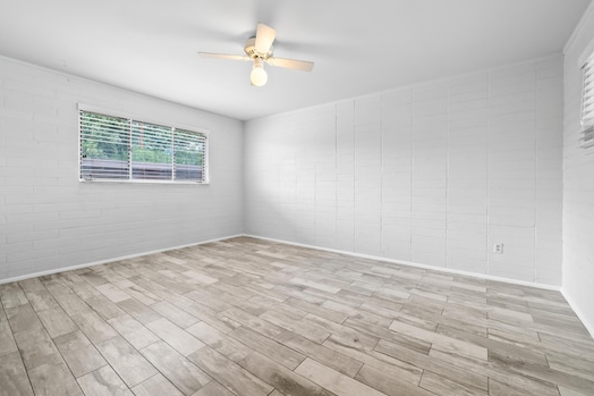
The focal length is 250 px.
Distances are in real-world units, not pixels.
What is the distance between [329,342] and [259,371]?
549 millimetres

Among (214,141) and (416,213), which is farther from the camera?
(214,141)

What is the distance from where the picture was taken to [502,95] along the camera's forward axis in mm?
2940

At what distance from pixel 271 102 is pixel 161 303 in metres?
3.44

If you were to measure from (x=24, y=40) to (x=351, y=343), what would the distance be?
4.26m

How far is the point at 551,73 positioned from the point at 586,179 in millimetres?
1437

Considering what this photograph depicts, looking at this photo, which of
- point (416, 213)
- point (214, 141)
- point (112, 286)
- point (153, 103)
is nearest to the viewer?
point (112, 286)

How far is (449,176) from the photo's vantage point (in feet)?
10.8

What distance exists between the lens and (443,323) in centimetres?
207

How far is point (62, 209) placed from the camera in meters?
3.42

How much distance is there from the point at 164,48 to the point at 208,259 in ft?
9.38

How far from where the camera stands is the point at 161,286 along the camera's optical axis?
2.90m

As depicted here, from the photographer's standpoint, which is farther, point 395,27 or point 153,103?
point 153,103

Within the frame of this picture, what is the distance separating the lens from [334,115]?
4359mm

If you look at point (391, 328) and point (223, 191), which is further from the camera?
point (223, 191)

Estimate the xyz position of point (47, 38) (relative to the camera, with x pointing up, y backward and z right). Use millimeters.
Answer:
(1631, -2563, -2529)

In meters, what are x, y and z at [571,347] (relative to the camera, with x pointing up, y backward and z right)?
(-1.06, -1.75, 1.96)

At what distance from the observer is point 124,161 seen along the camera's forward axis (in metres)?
3.98

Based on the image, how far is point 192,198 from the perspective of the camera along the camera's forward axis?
4872 mm

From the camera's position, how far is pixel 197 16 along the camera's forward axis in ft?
7.14

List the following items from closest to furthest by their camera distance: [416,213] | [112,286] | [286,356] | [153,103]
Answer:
1. [286,356]
2. [112,286]
3. [416,213]
4. [153,103]

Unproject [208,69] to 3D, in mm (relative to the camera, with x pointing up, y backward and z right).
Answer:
(1643, -3163, -1126)

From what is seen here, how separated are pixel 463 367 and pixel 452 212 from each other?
2.19 metres
